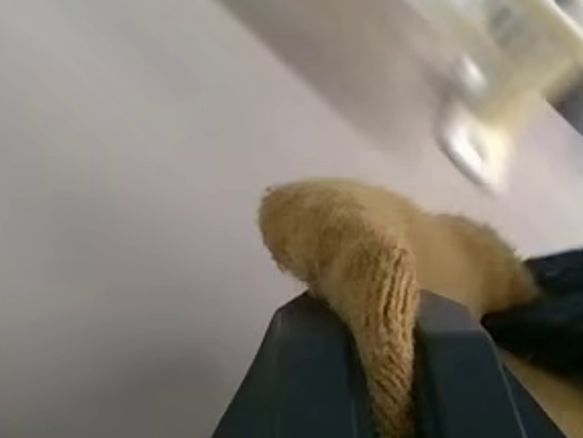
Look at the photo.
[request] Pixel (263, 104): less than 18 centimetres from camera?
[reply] No.
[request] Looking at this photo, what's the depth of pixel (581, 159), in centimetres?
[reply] 62.2 centimetres.
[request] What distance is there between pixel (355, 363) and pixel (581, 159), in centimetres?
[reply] 59.4 centimetres.
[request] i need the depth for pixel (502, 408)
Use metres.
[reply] 0.066 metres.
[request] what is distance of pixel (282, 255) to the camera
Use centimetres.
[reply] 9.4 centimetres.
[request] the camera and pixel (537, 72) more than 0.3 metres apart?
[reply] Yes.
